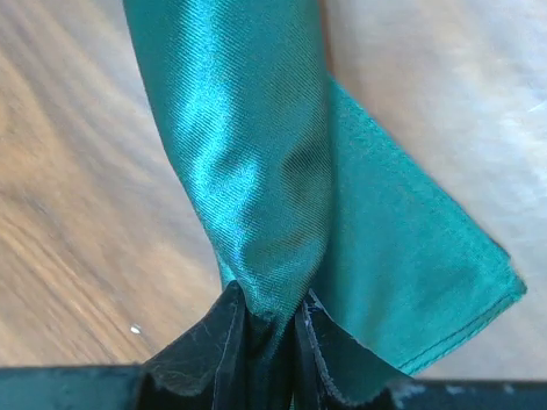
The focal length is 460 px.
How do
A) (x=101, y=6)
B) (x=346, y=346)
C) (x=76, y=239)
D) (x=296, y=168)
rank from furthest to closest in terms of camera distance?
1. (x=76, y=239)
2. (x=101, y=6)
3. (x=296, y=168)
4. (x=346, y=346)

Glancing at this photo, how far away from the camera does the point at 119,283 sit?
17.5cm

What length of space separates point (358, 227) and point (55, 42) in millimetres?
114

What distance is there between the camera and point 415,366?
15.1 cm

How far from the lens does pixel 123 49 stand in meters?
0.147

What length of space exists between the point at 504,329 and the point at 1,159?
18.7cm

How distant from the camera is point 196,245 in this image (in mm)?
161

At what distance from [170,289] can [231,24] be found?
98 mm

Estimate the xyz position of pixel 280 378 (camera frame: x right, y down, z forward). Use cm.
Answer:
(0.2, 4.4, 11.2)

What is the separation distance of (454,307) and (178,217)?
9.7 centimetres

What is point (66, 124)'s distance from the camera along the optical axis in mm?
159

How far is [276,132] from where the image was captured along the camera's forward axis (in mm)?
119

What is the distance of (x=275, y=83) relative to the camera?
118 mm

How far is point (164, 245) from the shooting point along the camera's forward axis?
16.5cm

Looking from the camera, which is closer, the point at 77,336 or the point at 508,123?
the point at 508,123

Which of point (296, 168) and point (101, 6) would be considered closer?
point (296, 168)

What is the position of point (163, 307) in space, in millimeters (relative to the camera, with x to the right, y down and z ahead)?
(-42, 39, 173)

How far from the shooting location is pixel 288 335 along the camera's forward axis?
0.113m

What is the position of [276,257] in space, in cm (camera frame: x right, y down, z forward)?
(0.1, 1.4, 11.7)

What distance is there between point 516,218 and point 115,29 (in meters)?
0.135

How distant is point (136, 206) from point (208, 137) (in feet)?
0.190

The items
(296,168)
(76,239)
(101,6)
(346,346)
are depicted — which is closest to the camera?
(346,346)

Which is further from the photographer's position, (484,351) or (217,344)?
(484,351)
